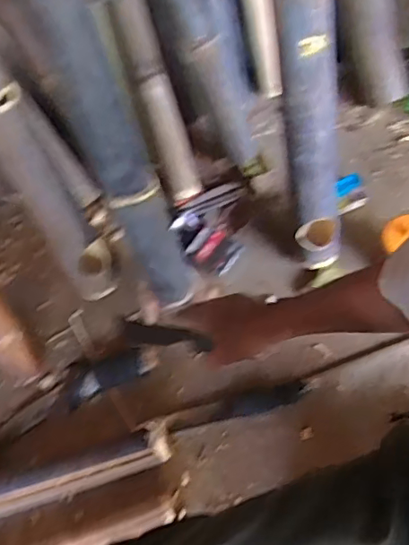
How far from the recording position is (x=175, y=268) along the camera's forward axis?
2.766ft

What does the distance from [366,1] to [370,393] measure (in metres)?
0.600

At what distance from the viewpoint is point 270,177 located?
936 mm

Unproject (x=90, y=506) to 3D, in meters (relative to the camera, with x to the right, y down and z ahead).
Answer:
(-0.161, 0.327, 0.742)

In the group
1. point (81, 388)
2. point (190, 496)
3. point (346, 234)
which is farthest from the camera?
point (346, 234)

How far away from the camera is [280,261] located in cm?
87.4

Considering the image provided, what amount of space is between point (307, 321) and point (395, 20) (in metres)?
0.613

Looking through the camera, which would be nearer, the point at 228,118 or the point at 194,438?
the point at 194,438

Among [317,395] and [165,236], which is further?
[165,236]

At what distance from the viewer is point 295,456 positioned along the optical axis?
0.739 m

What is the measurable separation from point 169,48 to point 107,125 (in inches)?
10.02

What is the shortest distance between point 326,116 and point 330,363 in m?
0.337

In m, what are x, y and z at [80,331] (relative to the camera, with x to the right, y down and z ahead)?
(-0.190, 0.093, 0.853)

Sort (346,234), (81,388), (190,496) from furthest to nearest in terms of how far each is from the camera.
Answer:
(346,234) > (81,388) > (190,496)

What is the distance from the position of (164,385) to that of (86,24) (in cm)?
46.5

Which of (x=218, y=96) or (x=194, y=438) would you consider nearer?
(x=194, y=438)

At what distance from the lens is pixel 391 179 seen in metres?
0.939

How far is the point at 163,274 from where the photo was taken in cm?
81.1

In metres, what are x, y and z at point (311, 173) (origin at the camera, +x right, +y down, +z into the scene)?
(0.141, -0.126, 0.737)

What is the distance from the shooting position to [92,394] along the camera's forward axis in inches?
31.79

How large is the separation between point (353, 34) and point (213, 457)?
71.1 centimetres

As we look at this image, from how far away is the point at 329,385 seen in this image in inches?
30.41

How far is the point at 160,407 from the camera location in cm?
80.4
